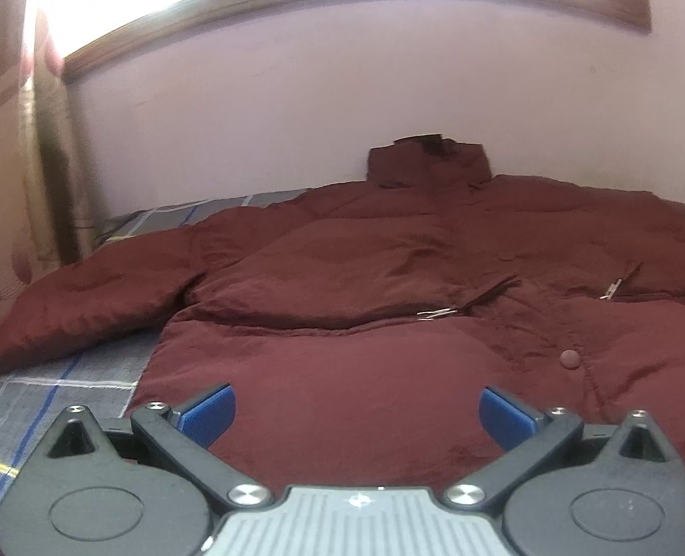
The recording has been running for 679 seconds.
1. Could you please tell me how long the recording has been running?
679 seconds
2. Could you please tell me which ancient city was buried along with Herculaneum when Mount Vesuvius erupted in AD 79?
The ancient city of Pompeii was buried in that eruption.
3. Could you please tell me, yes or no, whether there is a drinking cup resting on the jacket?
No, there is no drinking cup on the jacket.
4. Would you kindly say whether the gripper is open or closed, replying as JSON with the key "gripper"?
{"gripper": "open"}
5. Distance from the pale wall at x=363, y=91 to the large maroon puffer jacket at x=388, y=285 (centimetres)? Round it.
44 cm
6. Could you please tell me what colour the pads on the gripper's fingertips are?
Blue
